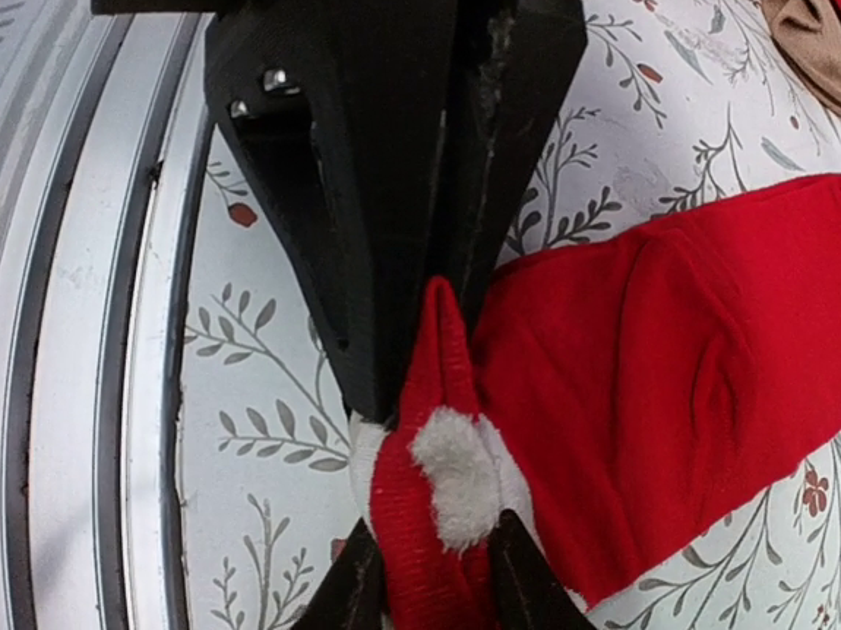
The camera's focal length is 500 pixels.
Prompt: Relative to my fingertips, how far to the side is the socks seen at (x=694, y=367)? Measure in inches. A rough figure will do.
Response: 3in right

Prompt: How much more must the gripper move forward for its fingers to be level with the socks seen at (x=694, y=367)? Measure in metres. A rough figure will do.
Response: 0.03m

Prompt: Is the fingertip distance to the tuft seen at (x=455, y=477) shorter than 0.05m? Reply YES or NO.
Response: YES

